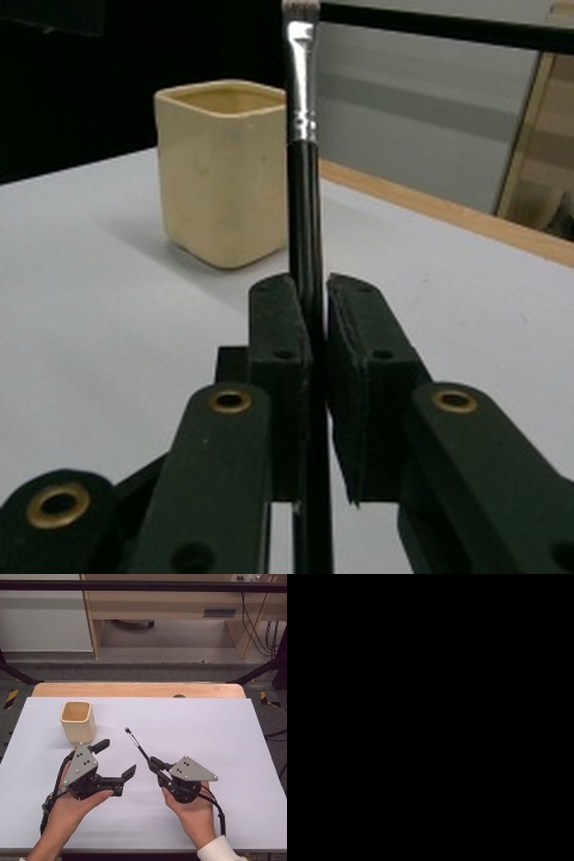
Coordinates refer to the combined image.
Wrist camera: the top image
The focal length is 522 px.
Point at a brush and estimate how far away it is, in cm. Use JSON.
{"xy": [302, 156], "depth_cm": 10.0}
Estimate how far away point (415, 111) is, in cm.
150.3
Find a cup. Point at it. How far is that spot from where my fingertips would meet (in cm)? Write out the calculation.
Where the fingertips would meet: at (305, 316), depth ≈ 11.2 cm
Cup: at (225, 168), depth ≈ 31.7 cm
Ahead = object depth − fingertip depth = 31.7 − 11.2 = 20.5 cm
Right of the fingertips ≈ -3.2 cm
Down from the fingertips ≈ -7.8 cm
Straight-line distance = √(ahead² + right² + down²) = √(20.5² + (-3.2)² + (-7.8)²) = 22.2 cm
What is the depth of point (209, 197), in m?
0.332
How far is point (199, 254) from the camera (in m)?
0.365
